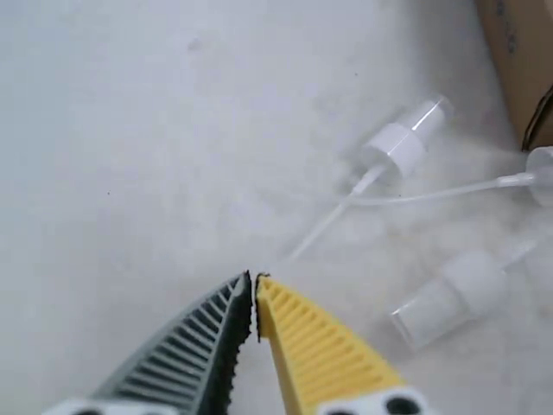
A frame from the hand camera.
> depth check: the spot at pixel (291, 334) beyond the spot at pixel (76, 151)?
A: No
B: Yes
A
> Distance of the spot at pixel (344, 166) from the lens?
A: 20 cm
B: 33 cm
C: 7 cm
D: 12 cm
A
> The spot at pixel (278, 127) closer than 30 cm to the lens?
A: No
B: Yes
B
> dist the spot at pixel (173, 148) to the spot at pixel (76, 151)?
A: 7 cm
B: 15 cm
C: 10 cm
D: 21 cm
A
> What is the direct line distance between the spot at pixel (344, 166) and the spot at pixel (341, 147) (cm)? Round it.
1 cm
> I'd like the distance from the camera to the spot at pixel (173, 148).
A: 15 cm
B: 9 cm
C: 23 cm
C
